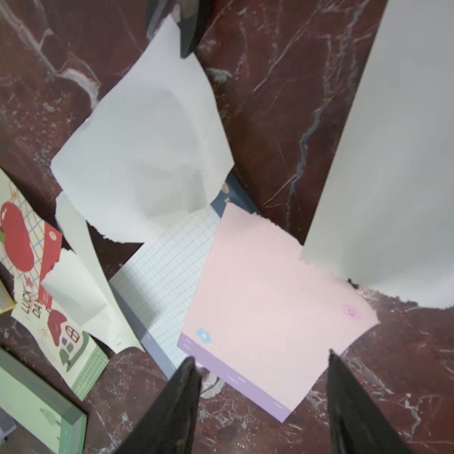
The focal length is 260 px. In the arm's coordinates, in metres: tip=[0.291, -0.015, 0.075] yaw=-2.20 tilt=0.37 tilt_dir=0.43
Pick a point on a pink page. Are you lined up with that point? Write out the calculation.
Pink page: pixel (272, 311)
Spot straight below the gripper: (291, 293)
Error right in the image ≈ -0.011 m
Error up in the image ≈ -0.014 m
Image right, in the arm's axes = (cos(yaw), sin(yaw)) = (cos(-2.20), sin(-2.20)) = (-0.589, -0.808)
Image up, in the arm's axes = (-sin(yaw), cos(yaw)) = (0.808, -0.589)
Move = error right × image right + error up × image up = -0.011 × (-0.589, -0.808) + (-0.014) × (0.808, -0.589) = (-0.005, 0.017) m
Goal = tip + move = (0.291, -0.015) + (-0.005, 0.017) = (0.286, 0.002) m
Distance to move = √((-0.005)² + 0.017²) = 0.018 m
Lined up (within 0.02 m)? 0.018 < 0.02, so yes
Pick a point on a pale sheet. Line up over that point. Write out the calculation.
Pale sheet: pixel (141, 166)
Spot straight below the gripper: (291, 293)
Error right in the image ≈ -0.089 m
Error up in the image ≈ 0.063 m
Image right, in the arm's axes = (cos(yaw), sin(yaw)) = (cos(-2.20), sin(-2.20)) = (-0.589, -0.808)
Image up, in the arm's axes = (-sin(yaw), cos(yaw)) = (0.808, -0.589)
Move = error right × image right + error up × image up = -0.089 × (-0.589, -0.808) + 0.063 × (0.808, -0.589) = (0.103, 0.035) m
Goal = tip + move = (0.291, -0.015) + (0.103, 0.035) = (0.394, 0.020) m
Distance to move = √(0.103² + 0.035²) = 0.109 m
Already lined up (within 0.02 m)? 0.109 ≥ 0.02, so no
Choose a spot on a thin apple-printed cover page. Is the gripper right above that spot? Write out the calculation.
Thin apple-printed cover page: pixel (22, 240)
Spot straight below the gripper: (291, 293)
Error right in the image ≈ -0.238 m
Error up in the image ≈ -0.003 m
Image right, in the arm's axes = (cos(yaw), sin(yaw)) = (cos(-2.20), sin(-2.20)) = (-0.589, -0.808)
Image up, in the arm's axes = (-sin(yaw), cos(yaw)) = (0.808, -0.589)
Move = error right × image right + error up × image up = -0.238 × (-0.589, -0.808) + (-0.003) × (0.808, -0.589) = (0.138, 0.194) m
Goal = tip + move = (0.291, -0.015) + (0.138, 0.194) = (0.429, 0.179) m
Distance to move = √(0.138² + 0.194²) = 0.238 m
Lined up (within 0.02 m)? 0.238 ≥ 0.02, so no
